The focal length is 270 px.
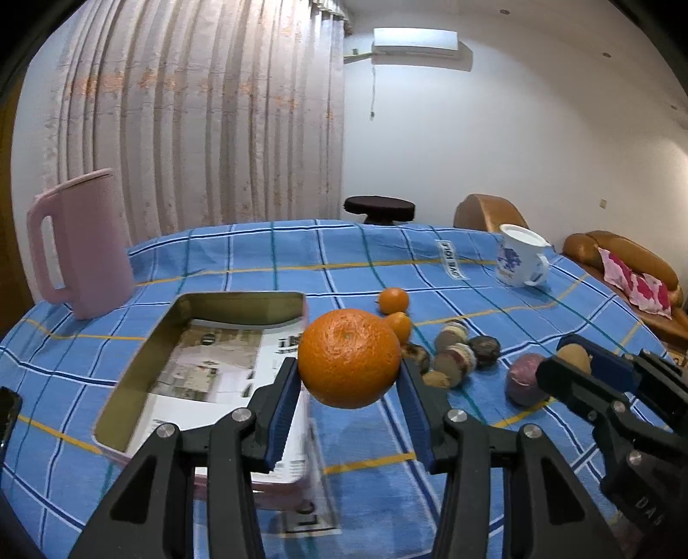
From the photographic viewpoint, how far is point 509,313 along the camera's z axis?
0.334 meters

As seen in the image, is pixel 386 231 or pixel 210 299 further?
pixel 386 231

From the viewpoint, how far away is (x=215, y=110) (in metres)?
0.957

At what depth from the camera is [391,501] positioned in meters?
0.129

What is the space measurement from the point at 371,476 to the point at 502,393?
150 mm

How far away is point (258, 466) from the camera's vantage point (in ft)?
0.210

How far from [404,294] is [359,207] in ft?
6.286

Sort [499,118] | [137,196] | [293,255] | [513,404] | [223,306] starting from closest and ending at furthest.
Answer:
[513,404]
[223,306]
[293,255]
[137,196]
[499,118]

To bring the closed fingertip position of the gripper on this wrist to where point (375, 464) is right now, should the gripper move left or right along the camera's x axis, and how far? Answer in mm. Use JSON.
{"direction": "right", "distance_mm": 20}

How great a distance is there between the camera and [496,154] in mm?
1990

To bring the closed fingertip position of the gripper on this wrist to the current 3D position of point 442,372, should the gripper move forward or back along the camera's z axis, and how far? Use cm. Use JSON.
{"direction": "forward", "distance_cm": 8.7}

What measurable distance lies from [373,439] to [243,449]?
0.134m

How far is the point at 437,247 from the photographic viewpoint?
46.1 cm

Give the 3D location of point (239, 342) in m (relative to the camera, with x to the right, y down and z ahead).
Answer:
(-0.113, 0.049, 0.262)

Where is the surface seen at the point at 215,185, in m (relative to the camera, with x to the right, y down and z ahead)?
(-0.679, -0.571, 1.163)

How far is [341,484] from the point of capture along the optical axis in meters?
0.141

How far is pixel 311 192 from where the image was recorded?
2113 mm

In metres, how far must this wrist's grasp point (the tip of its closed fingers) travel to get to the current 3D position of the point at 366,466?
0.086

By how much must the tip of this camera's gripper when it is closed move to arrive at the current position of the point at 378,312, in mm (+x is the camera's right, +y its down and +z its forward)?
(40, -14, 198)

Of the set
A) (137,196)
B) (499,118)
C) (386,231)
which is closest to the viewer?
(386,231)

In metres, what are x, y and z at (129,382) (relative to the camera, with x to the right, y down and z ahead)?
(-0.175, 0.070, 0.151)

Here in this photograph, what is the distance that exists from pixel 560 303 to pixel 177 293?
0.638m

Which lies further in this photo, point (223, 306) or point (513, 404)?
point (223, 306)

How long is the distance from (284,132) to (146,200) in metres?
1.118

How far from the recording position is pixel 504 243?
0.414 metres

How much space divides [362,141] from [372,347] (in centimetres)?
274.3
